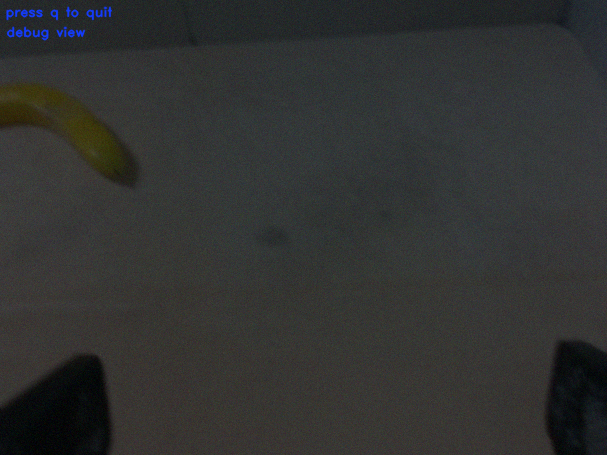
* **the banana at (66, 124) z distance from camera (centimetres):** 50.8
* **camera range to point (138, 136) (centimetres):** 55.7
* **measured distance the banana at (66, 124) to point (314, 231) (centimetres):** 24.1
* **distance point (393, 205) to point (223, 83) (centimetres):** 24.9
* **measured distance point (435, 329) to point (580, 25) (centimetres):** 43.4
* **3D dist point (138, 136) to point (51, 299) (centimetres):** 19.3
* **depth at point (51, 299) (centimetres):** 43.0
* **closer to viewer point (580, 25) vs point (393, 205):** point (393, 205)
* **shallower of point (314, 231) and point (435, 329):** point (435, 329)
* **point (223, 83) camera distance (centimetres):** 61.3
